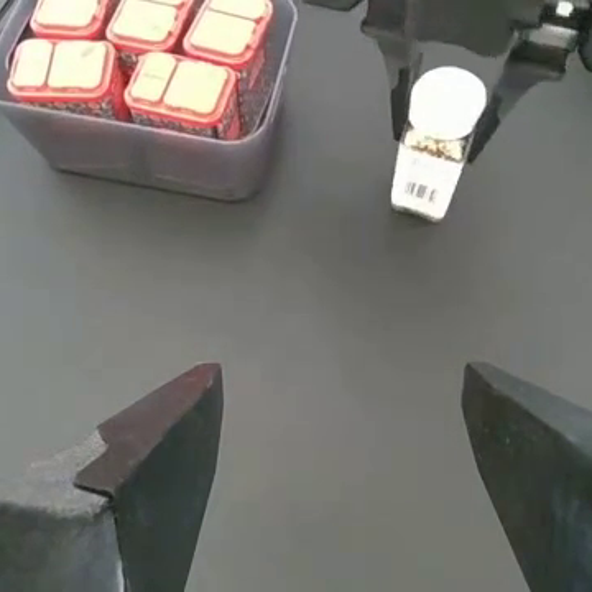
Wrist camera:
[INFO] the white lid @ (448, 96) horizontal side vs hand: right
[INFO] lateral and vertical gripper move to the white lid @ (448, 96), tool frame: right: 0.082 metres; up: 0.062 metres
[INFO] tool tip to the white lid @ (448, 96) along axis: 0.240 metres
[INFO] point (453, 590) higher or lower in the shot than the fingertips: lower
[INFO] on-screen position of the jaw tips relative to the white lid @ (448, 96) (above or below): below
